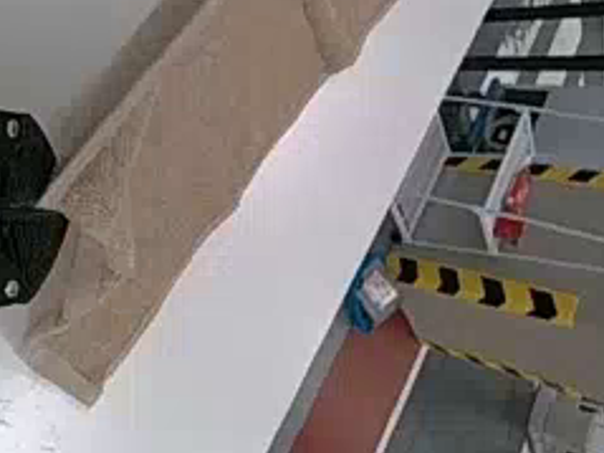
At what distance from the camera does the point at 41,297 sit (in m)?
0.351

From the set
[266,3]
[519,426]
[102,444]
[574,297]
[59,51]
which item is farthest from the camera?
[519,426]

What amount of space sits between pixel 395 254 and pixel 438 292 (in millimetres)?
255

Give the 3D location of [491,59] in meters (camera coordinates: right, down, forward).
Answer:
(0.797, -0.710, 2.376)

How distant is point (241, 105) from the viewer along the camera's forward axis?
464 mm

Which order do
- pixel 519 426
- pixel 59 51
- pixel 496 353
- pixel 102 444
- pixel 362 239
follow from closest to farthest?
pixel 59 51 → pixel 102 444 → pixel 362 239 → pixel 496 353 → pixel 519 426

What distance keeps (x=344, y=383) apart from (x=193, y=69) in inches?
89.87

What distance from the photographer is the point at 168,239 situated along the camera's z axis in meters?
0.425

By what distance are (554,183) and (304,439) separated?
155.1 cm

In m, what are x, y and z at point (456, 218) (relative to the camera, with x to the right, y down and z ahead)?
(0.689, -0.037, 2.556)

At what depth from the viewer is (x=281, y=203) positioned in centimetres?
54.4

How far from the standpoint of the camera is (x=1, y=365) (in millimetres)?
336

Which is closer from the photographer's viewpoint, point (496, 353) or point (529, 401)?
point (496, 353)

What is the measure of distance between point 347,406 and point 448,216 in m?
0.986

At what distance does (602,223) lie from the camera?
7.620ft

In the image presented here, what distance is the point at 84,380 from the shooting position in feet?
1.256

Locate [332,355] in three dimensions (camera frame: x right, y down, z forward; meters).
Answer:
(0.122, 0.545, 2.375)

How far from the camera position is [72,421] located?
388mm

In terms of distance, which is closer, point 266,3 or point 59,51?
point 59,51

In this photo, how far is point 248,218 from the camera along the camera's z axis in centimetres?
51.0

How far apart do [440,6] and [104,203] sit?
1.903 feet

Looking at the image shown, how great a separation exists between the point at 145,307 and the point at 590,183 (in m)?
2.449

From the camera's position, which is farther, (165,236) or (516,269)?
(516,269)
